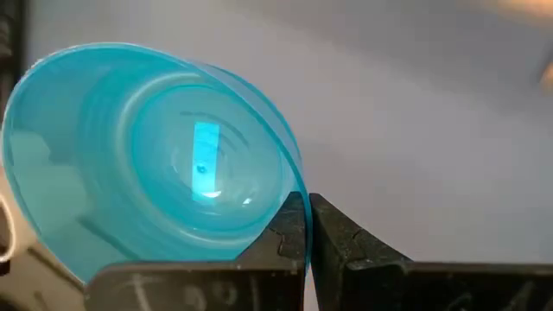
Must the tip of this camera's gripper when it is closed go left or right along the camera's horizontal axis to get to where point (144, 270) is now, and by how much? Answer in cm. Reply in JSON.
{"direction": "left", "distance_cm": 2.7}

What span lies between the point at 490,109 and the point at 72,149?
347 mm

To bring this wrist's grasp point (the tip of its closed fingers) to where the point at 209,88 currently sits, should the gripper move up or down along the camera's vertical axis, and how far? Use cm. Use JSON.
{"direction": "up", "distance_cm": 5.0}

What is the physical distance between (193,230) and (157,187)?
0.031 metres

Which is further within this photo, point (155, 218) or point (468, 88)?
point (468, 88)

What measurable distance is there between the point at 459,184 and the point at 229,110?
28.0 cm

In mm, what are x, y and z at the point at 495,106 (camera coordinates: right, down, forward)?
(215, -49, 273)

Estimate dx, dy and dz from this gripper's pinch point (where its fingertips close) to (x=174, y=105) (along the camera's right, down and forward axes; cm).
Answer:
(-6.2, -4.4, 3.1)

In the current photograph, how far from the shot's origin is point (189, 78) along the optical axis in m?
0.130

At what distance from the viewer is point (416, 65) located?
289 millimetres

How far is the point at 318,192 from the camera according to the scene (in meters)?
0.357

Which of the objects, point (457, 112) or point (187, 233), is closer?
point (187, 233)

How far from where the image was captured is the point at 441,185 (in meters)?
0.306

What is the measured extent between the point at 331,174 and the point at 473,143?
15.2 centimetres

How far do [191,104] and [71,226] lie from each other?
0.093 metres

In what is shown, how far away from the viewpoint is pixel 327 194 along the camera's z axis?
0.354 meters

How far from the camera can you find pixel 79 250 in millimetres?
146

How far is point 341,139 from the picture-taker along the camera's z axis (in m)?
0.332

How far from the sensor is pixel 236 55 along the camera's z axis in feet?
1.161

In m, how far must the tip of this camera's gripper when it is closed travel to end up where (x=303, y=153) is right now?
0.244

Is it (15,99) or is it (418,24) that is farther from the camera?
(418,24)

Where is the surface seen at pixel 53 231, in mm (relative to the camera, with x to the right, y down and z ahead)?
(-116, 39, 143)

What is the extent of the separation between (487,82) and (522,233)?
16.2cm

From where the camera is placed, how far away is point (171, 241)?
15.6cm

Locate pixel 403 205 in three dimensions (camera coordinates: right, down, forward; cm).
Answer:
(14.7, 5.7, 32.4)
